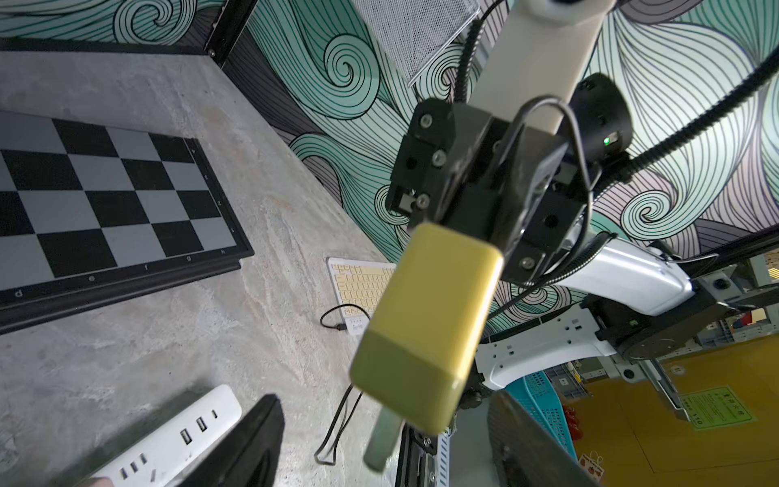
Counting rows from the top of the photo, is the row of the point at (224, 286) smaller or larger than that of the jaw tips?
smaller
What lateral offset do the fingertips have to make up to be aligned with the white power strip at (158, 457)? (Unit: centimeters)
left 19.1
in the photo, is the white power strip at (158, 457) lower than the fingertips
yes
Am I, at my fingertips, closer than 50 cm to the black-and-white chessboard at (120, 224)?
yes
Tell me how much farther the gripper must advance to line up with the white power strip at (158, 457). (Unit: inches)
2.7
